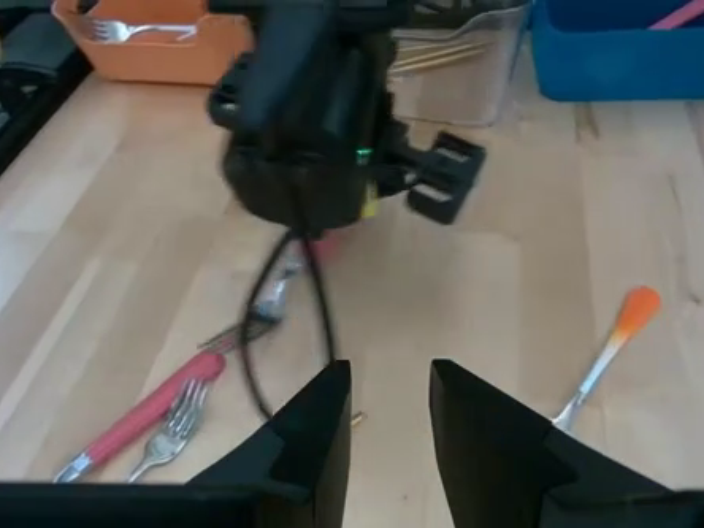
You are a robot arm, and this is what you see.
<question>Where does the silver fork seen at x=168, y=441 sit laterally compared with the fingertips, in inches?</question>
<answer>Estimate: 4.5 in left.</answer>
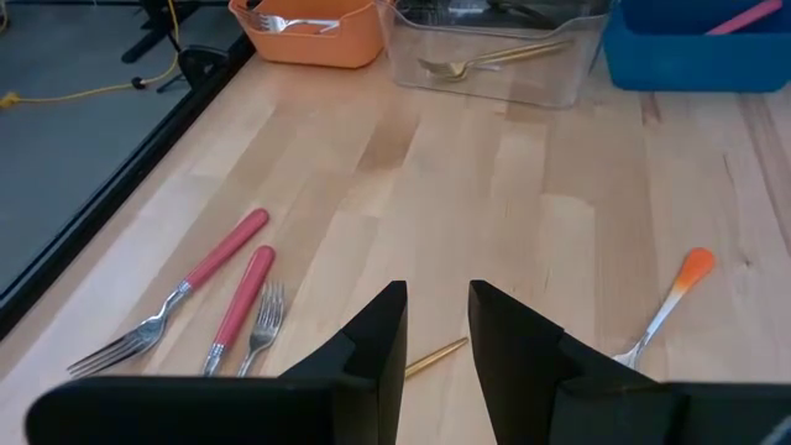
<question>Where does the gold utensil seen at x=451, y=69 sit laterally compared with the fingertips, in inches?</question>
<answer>Estimate: 2.0 in right.</answer>
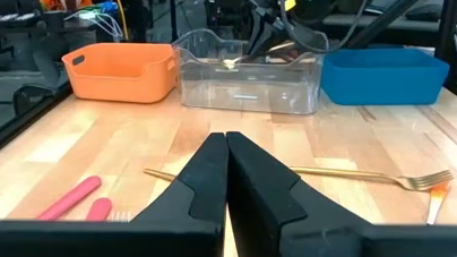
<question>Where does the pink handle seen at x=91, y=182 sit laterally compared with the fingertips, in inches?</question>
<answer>Estimate: 4.8 in left.</answer>
